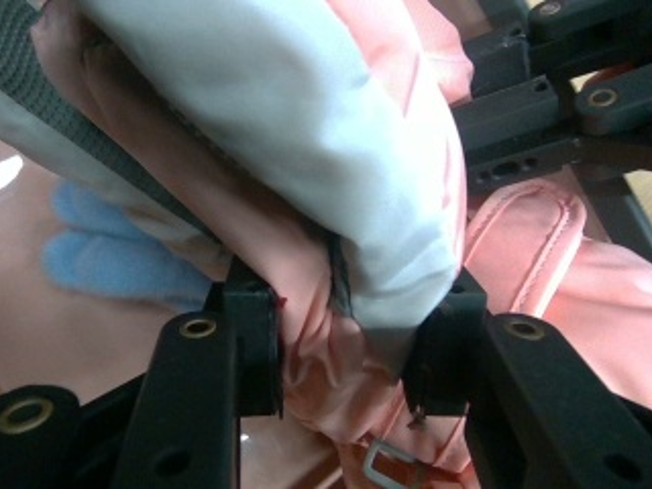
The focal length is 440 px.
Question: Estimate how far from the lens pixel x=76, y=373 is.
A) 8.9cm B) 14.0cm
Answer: B

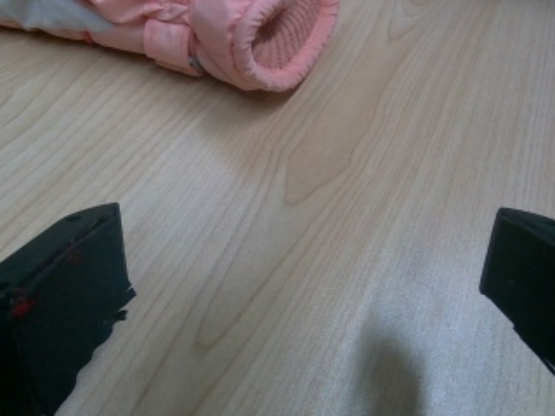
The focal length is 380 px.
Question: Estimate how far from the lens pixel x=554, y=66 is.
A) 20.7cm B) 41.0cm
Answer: A

